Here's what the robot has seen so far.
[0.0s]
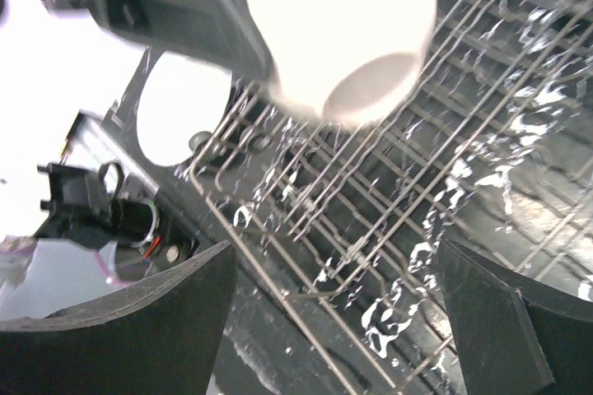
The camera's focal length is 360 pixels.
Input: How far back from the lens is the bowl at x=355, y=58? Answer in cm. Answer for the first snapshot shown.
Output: 13.2 cm.
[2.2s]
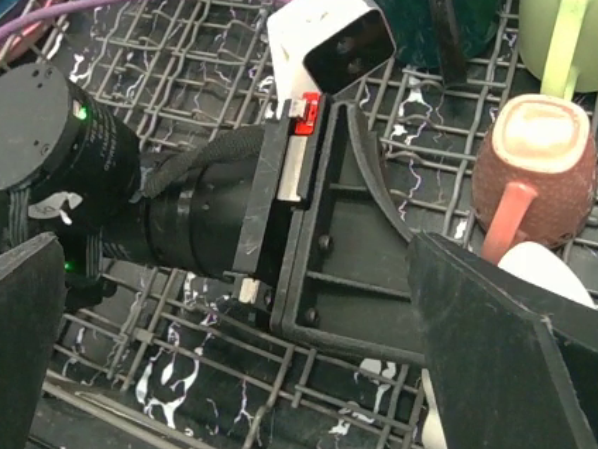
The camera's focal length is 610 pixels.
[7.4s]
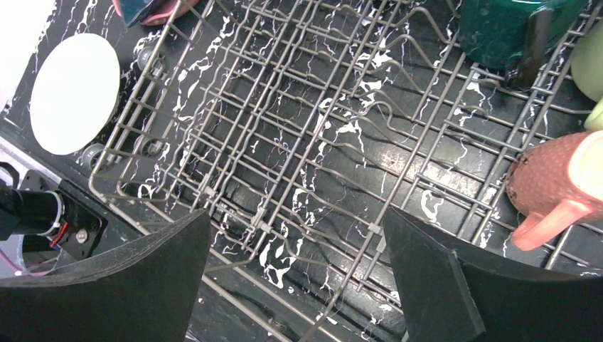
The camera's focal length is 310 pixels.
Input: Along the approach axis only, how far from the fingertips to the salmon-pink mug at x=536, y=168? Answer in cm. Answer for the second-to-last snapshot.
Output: 10.7 cm.
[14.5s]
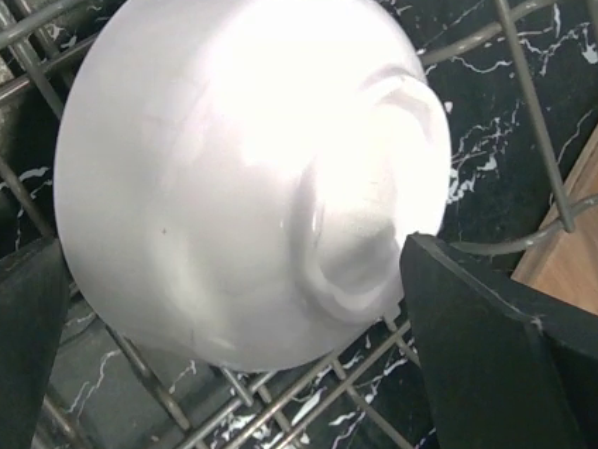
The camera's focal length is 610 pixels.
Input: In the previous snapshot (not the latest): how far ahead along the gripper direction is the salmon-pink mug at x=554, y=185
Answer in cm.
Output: 4.0 cm.
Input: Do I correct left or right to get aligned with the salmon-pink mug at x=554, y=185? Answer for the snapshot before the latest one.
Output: Right.
